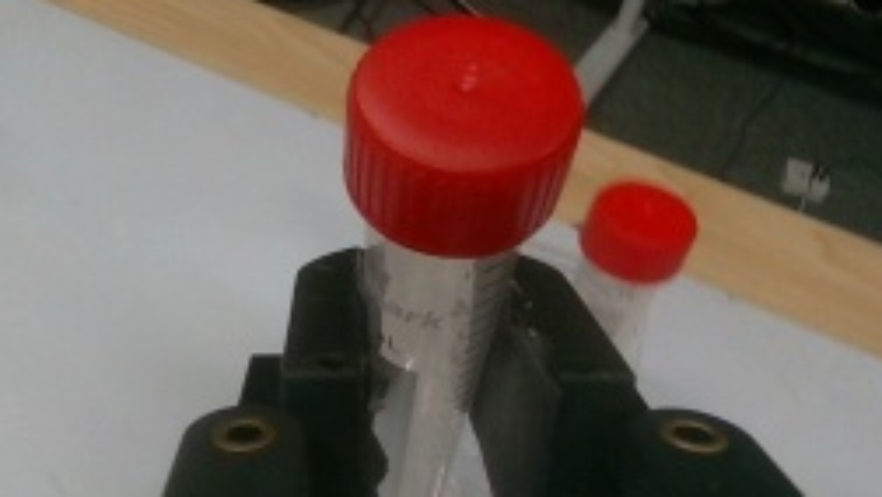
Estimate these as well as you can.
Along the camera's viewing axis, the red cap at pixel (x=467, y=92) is 5 cm out.
